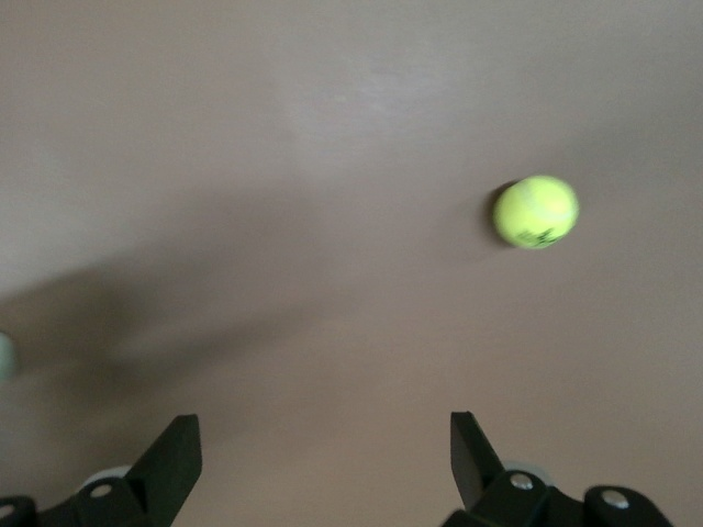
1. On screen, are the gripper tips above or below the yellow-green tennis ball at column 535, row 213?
below
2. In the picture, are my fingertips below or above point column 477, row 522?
above
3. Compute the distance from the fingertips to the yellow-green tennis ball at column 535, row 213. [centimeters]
29.7
